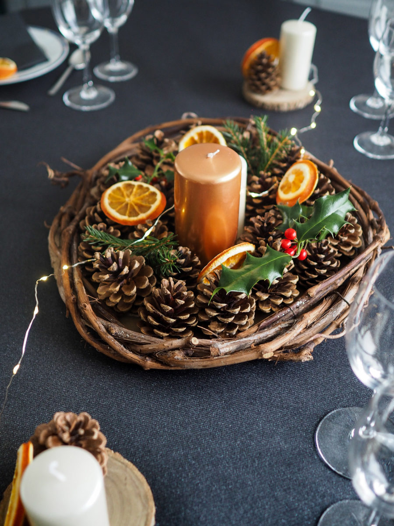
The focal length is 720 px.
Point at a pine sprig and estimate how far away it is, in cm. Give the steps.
Pixel: (141, 248)
Edge pixels: (86, 233), (176, 258)
Apparent size = sqrt((176 - 86)^2 + (258 - 233)^2) = 93 px
Actual size ≈ 10.0 cm
Depth = focal length * actual size / apparent size = 720 * 10.0 / 93 = 77.4 cm
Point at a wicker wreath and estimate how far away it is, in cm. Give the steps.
Pixel: (195, 350)
Edge pixels: (53, 268), (353, 297)
Apparent size = sqrt((353 - 53)^2 + (297 - 268)^2) = 301 px
Actual size ≈ 30.0 cm
Depth = focal length * actual size / apparent size = 720 * 30.0 / 301 = 71.8 cm
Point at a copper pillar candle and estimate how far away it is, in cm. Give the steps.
Pixel: (206, 199)
Edge pixels: (204, 264), (208, 143)
Apparent size = sqrt((208 - 204)^2 + (264 - 143)^2) = 121 px
Actual size ≈ 12.6 cm
Depth = focal length * actual size / apparent size = 720 * 12.6 / 121 = 75.0 cm
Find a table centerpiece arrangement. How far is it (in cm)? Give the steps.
Pixel: (203, 272)
Edge pixels: (51, 257), (387, 236)
Apparent size = sqrt((387 - 51)^2 + (257 - 236)^2) = 337 px
Actual size ≈ 35.4 cm
Depth = focal length * actual size / apparent size = 720 * 35.4 / 337 = 75.6 cm
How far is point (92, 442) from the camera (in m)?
0.586
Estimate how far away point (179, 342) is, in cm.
68.2
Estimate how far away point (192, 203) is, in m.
0.752
